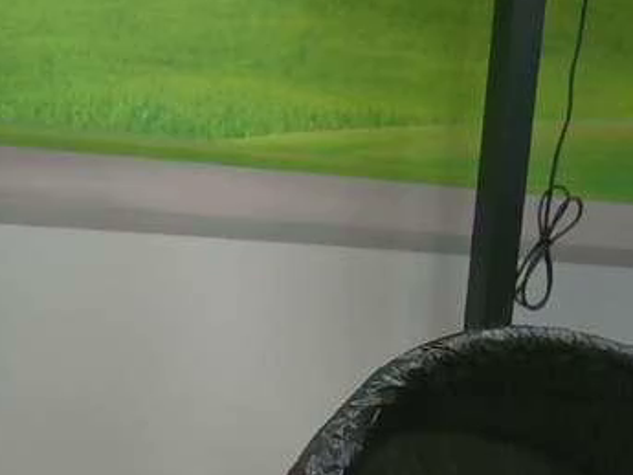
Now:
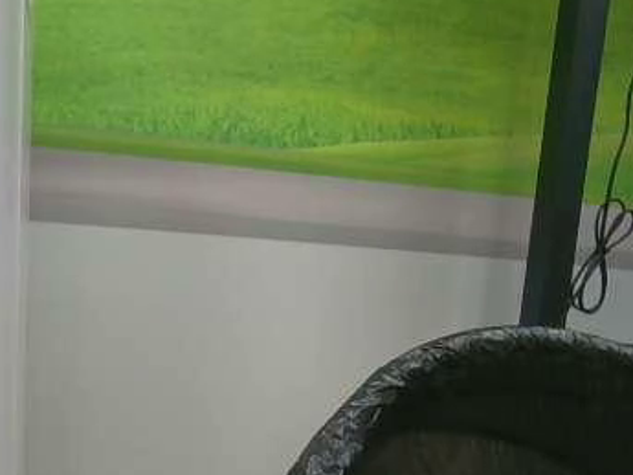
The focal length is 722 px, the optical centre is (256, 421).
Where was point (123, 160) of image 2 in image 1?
[35, 153]
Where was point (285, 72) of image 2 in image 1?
[208, 58]
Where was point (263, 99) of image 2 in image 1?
[185, 88]
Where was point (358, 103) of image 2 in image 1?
[289, 90]
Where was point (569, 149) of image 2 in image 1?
[510, 135]
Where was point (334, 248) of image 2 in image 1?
[267, 245]
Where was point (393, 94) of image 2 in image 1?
[326, 80]
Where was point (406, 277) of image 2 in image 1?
[346, 275]
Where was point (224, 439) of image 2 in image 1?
[153, 449]
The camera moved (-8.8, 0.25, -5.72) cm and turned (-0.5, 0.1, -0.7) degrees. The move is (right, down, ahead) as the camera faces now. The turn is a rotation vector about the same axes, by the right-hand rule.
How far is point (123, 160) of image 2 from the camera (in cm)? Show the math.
In image 1: (35, 153)
Lens distortion: small
Without the rotation = (35, 153) rotated by (0.5, -0.1, 0.7) degrees = (36, 143)
Disparity in x = 36 - 123 = -87 px
Pixels from centre = 36 - 256 = -220 px
Depth = (focal length · move right - pixels from centre · move ahead) / disparity = (722 · (-8.8) - (-220) · (-5.72)) / (-87) = (-6353.6 - 1258.4) / (-87) = -7612 / (-87) = 87.5 cm
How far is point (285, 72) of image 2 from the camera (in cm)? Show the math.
In image 1: (208, 58)
Lens distortion: small
Without the rotation = (208, 58) rotated by (0.5, -0.1, 0.7) degrees = (211, 49)
Disparity in x = 211 - 285 = -74 px
Pixels from centre = 211 - 256 = -45 px
Depth = (focal length · move right - pixels from centre · move ahead) / disparity = (722 · (-8.8) - (-45) · (-5.72)) / (-74) = (-6353.6 - 257.4) / (-74) = -6611 / (-74) = 89.3 cm
